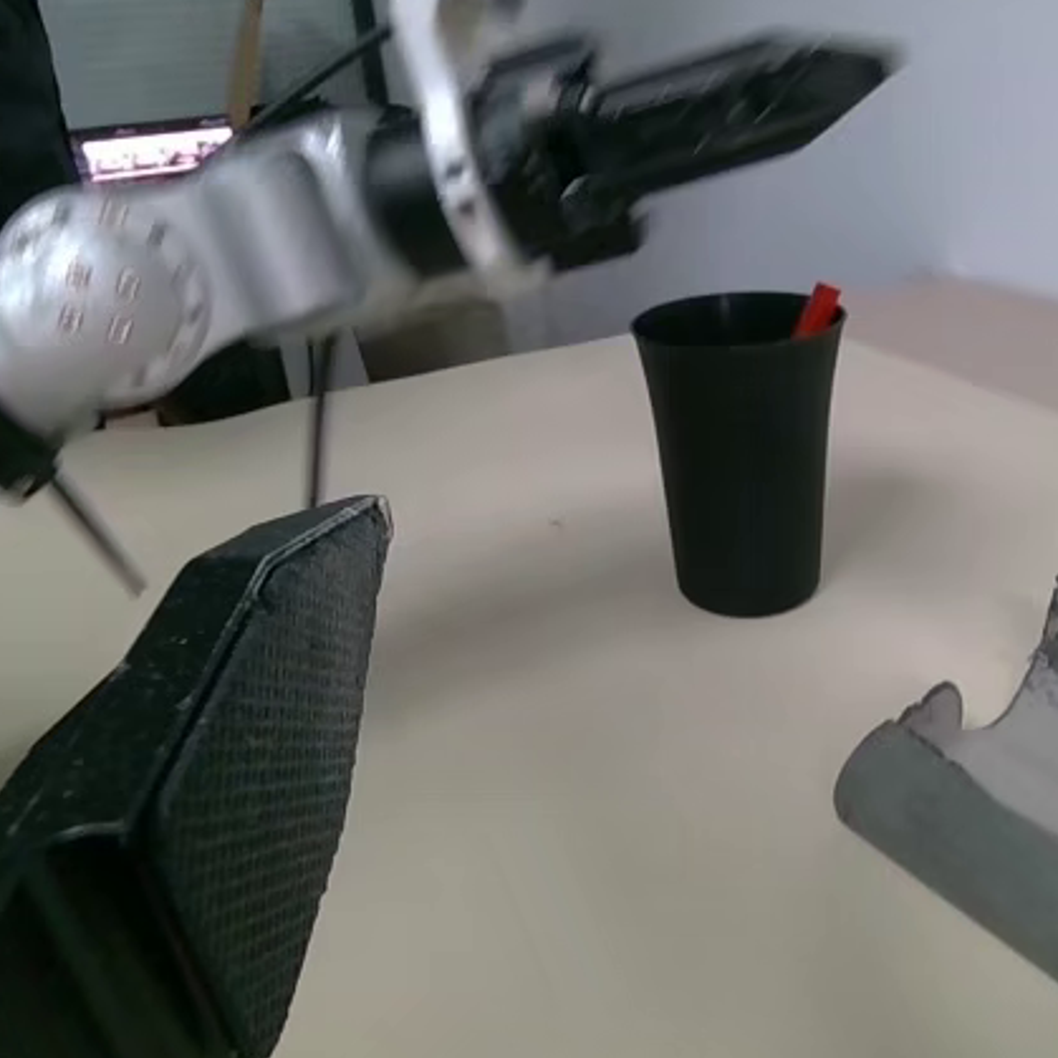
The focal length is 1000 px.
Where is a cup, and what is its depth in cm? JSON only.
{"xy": [758, 529], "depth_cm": 38.2}
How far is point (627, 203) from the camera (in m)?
0.28
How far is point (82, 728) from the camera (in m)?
0.06
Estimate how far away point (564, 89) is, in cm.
26.9
